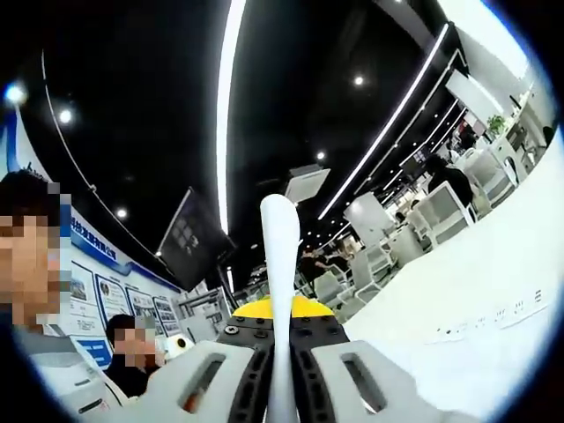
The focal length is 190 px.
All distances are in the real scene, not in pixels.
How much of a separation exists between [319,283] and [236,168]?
2.47 m

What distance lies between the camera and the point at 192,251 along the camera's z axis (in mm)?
882

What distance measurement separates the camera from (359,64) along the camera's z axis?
80.67 inches

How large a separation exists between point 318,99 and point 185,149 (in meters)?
2.07

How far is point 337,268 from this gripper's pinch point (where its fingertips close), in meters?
4.14

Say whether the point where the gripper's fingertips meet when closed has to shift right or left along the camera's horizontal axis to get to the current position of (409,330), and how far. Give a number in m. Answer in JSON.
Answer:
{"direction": "right", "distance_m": 0.288}

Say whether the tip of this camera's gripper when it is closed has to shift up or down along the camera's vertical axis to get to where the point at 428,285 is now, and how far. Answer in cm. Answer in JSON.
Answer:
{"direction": "down", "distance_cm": 17.4}

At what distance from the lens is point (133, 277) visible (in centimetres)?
228.1

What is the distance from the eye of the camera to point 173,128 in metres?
1.75

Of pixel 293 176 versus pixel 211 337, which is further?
pixel 211 337

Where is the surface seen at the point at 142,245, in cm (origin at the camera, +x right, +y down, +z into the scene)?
(-276.7, 61.9, 285.8)

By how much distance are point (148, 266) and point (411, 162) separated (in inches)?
210.18

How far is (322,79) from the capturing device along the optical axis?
212.1cm

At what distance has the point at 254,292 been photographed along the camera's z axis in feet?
18.84

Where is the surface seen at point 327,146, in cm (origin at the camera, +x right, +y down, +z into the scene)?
(89.7, -135.1, 347.0)

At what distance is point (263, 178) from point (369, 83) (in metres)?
2.72

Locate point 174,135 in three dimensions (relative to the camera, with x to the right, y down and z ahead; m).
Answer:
(-1.316, -0.965, 1.843)

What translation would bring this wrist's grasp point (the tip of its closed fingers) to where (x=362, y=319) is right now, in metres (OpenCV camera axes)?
(0.288, 0.339, 0.438)

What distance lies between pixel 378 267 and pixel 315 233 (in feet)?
9.81

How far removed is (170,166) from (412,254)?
4.27 metres

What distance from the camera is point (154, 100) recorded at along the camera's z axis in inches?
52.63

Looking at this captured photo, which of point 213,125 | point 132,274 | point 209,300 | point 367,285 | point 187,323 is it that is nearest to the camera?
point 367,285

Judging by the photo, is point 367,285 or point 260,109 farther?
point 260,109

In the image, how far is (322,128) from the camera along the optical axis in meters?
3.00

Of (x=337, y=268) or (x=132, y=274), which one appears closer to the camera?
(x=132, y=274)

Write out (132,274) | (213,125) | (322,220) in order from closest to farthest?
1. (213,125)
2. (132,274)
3. (322,220)

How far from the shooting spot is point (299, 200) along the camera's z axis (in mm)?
4042
